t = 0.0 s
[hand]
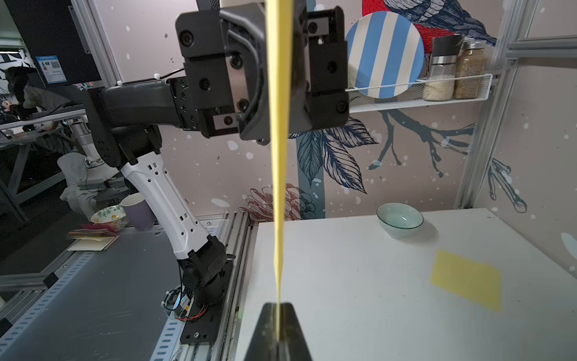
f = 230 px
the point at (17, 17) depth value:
55 centimeters
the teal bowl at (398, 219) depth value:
68 centimeters
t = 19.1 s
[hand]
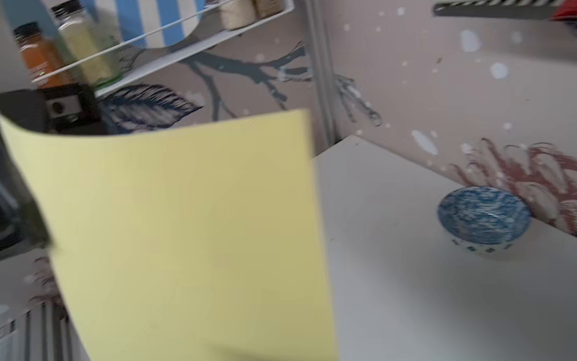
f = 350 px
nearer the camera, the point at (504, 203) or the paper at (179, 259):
the paper at (179, 259)
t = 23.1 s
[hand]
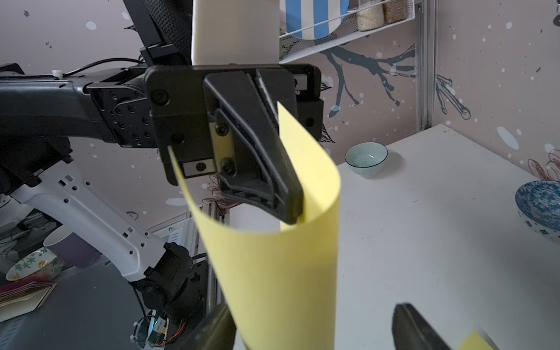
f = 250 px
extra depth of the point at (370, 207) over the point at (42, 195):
21 centimeters
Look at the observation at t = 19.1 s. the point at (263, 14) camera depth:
65 centimeters
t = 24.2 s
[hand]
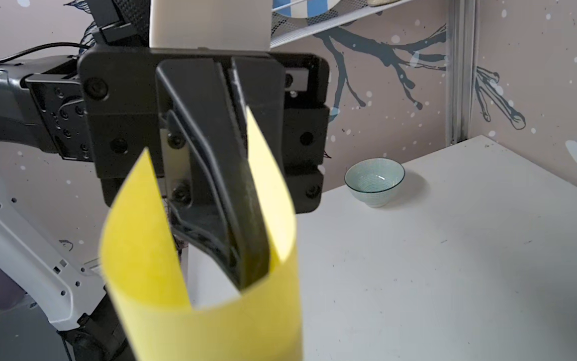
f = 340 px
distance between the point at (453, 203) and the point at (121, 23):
61 centimeters
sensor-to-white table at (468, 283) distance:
50 centimeters
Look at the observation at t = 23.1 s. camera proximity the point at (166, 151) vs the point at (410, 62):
the point at (166, 151)
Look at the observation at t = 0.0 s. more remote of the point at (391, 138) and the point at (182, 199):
the point at (391, 138)
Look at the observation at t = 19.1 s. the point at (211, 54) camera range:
73 centimeters
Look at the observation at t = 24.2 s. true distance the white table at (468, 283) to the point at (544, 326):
10 centimeters
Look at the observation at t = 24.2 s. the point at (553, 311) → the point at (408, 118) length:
48 centimeters
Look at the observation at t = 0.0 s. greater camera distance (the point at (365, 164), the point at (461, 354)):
the point at (365, 164)
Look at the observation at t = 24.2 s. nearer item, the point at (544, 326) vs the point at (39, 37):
the point at (544, 326)
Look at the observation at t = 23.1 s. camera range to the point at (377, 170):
64 centimeters
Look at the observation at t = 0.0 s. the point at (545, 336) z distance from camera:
42 centimeters
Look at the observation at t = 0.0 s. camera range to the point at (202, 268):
44 centimeters
